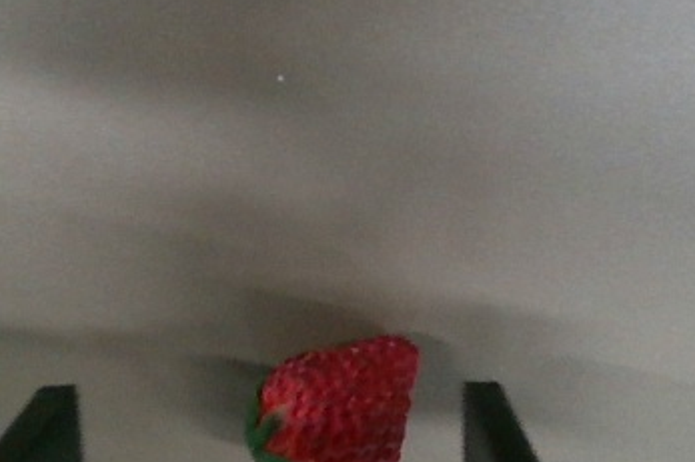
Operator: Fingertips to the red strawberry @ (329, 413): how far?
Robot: Something like 0.6 inches.
